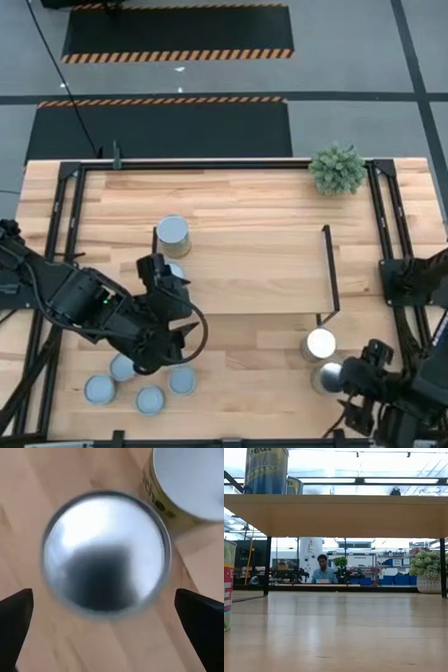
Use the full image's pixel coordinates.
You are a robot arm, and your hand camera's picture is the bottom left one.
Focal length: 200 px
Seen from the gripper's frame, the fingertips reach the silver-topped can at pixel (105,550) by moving zero inches left, one inch up and zero inches back.
